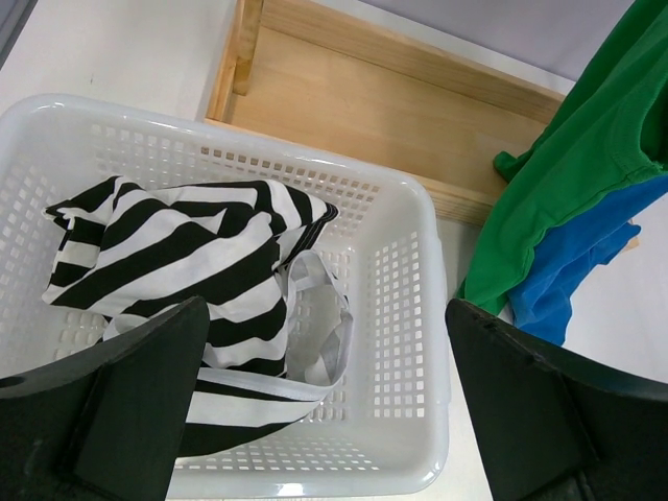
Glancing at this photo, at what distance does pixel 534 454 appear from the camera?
0.09m

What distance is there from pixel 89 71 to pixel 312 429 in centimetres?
43.8

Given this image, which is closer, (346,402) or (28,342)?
(28,342)

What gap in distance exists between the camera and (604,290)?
560 mm

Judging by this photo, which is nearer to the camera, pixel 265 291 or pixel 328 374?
pixel 265 291

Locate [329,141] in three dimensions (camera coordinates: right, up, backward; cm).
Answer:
(-0.8, 13.8, -49.8)

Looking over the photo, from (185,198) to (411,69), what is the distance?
40.0 cm

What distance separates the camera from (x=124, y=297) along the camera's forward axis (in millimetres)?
289

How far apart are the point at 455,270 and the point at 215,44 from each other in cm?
40.7

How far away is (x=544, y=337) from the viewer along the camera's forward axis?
485mm

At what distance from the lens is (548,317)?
484 millimetres

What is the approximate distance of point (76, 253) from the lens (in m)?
0.32

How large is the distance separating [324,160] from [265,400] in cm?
20.3

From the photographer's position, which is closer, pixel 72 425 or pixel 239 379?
pixel 72 425

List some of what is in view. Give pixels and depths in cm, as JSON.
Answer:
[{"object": "white plastic basket", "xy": [418, 219], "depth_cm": 37.9}]

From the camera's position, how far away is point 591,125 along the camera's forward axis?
0.995 feet

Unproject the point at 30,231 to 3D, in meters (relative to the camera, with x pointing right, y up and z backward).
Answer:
(-0.234, 0.018, -0.309)

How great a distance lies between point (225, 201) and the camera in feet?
1.04
